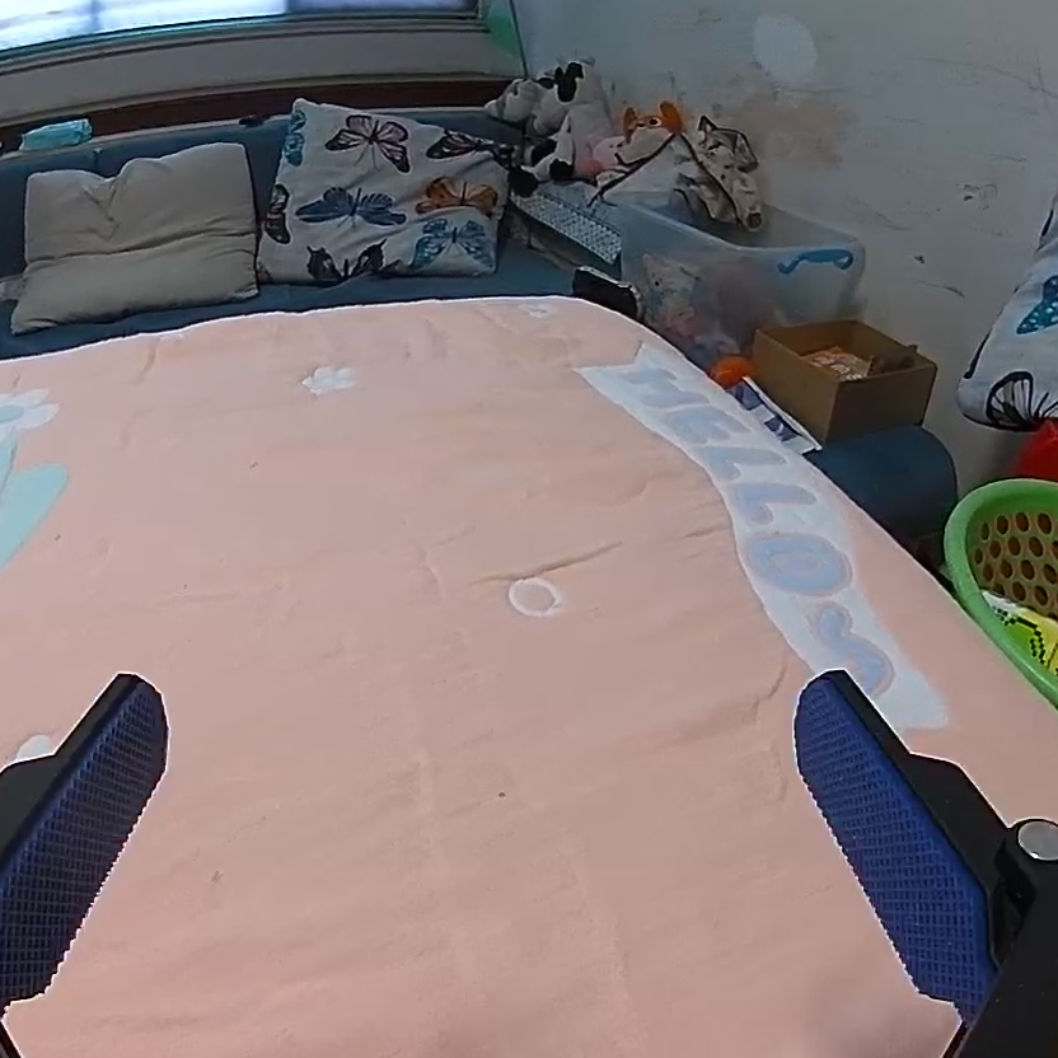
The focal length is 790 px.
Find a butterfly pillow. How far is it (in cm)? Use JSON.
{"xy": [366, 195], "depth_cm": 182.1}
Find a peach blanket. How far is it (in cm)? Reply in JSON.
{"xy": [480, 872], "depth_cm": 23.6}
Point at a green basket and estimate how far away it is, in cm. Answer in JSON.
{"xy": [1045, 546], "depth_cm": 47.3}
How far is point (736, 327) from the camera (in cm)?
127.6
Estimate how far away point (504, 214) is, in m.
2.039
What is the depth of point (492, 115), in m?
2.027
